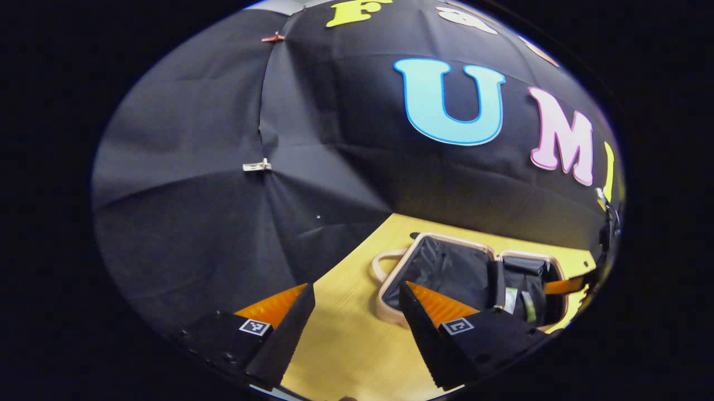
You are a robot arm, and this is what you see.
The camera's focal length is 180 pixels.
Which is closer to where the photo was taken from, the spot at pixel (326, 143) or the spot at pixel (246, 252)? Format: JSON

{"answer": "spot at pixel (246, 252)"}

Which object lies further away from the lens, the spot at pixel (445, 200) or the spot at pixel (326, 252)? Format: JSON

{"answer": "spot at pixel (326, 252)"}

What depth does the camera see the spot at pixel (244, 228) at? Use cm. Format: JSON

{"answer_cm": 42.9}

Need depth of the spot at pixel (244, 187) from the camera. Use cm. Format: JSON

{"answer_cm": 40.9}

